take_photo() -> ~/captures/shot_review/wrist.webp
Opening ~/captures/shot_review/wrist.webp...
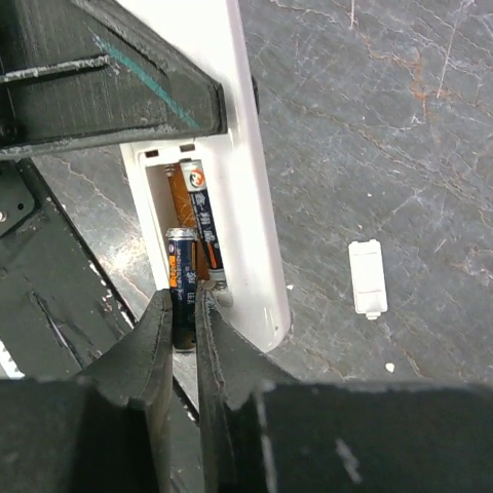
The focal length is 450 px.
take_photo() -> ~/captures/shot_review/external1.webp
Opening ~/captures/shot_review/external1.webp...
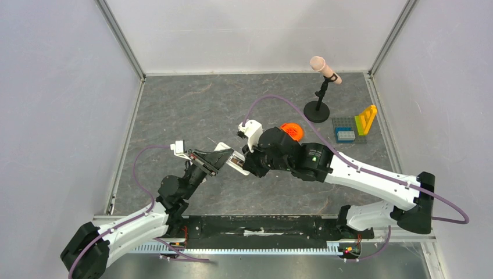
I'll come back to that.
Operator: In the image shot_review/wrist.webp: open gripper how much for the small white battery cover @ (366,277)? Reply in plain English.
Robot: For the small white battery cover @ (366,277), the width is 0.025 metres.
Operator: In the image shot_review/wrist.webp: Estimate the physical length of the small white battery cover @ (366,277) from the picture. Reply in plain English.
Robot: Based on the photo, the length of the small white battery cover @ (366,277) is estimated at 0.061 metres.
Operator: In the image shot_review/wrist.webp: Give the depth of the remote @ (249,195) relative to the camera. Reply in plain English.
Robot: Judging by eye, the remote @ (249,195) is 0.136 metres from the camera.
